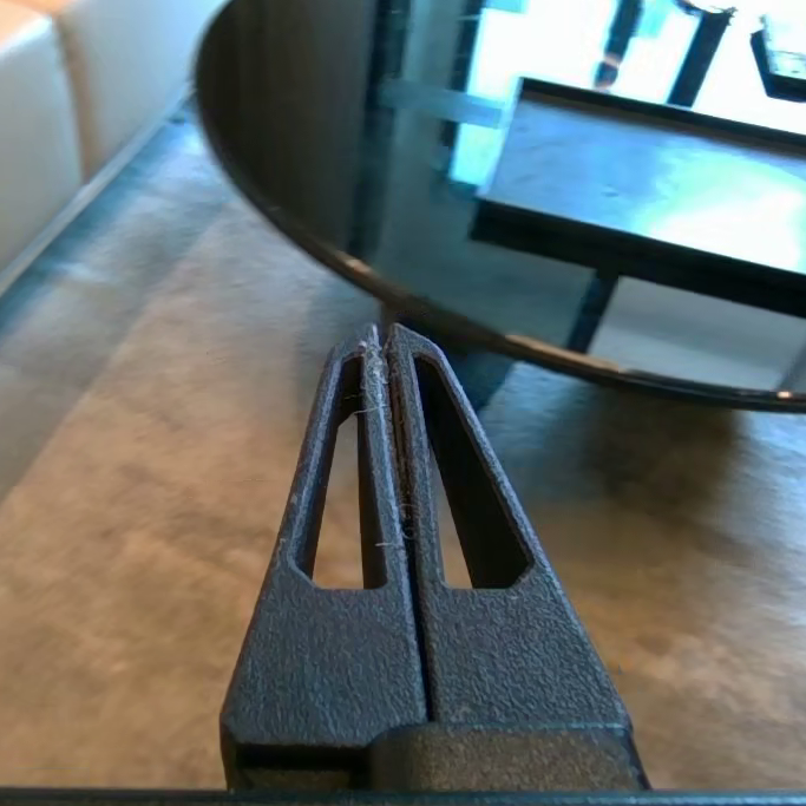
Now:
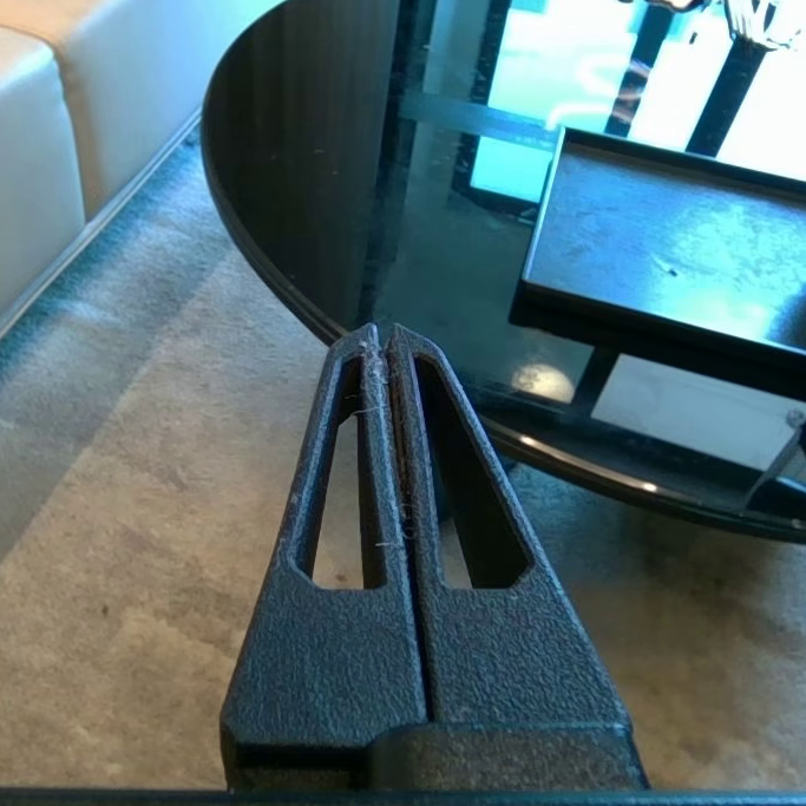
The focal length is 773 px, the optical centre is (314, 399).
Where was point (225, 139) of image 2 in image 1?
[215, 94]
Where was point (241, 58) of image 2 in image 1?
[226, 20]
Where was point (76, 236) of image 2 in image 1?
[71, 199]
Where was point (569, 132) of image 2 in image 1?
[524, 81]
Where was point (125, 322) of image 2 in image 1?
[118, 282]
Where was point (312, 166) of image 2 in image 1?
[292, 111]
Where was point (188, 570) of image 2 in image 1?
[184, 497]
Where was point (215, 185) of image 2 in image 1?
[209, 135]
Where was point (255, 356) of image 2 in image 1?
[243, 311]
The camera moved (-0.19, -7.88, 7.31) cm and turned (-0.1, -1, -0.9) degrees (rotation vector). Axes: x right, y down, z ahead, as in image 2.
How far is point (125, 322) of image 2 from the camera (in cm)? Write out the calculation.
Match in image 1: (118, 282)
Lens distortion: small
With the camera's turn undone = (118, 282) rotated by (0.1, 1, 0.9) degrees = (134, 278)
Disparity in y = 278 - 322 = -44 px
Pixels from centre = 278 - 399 = -121 px
Depth = (focal length · move down - pixels from centre · move ahead) / disparity = (773 · (-7.88) - (-121) · 7.31) / (-44) = (-6091.24 - (-884.51)) / (-44) = -5206.73 / (-44) = 118.3 cm
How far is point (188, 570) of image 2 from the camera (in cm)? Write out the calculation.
Match in image 1: (184, 497)
Lens distortion: small
With the camera's turn undone = (184, 497) rotated by (0.1, 1, 0.9) degrees = (196, 493)
Disparity in y = 493 - 570 = -77 px
Pixels from centre = 493 - 399 = 94 px
Depth = (focal length · move down - pixels from centre · move ahead) / disparity = (773 · (-7.88) - 94 · 7.31) / (-77) = (-6091.24 - 687.14) / (-77) = -6778.38 / (-77) = 88.0 cm
